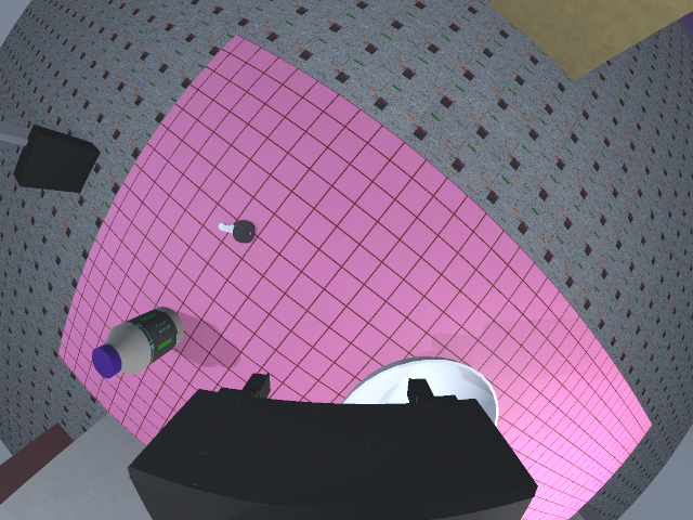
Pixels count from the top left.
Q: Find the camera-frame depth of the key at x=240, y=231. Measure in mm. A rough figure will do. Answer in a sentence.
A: The range from the camera to the key at x=240, y=231 is 303 millimeters.
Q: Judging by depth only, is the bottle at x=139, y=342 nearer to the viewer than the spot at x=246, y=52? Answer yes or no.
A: Yes
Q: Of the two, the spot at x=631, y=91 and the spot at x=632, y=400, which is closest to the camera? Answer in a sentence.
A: The spot at x=631, y=91 and the spot at x=632, y=400 differ in depth, and the closer of them is the spot at x=632, y=400.
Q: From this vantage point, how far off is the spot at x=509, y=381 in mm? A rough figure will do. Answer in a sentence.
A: The z-distance from the camera to the spot at x=509, y=381 is 326 millimeters.
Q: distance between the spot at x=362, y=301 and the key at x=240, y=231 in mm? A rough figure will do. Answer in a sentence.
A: In the real scene, the spot at x=362, y=301 and the key at x=240, y=231 are separated by 149 millimeters, point to point.
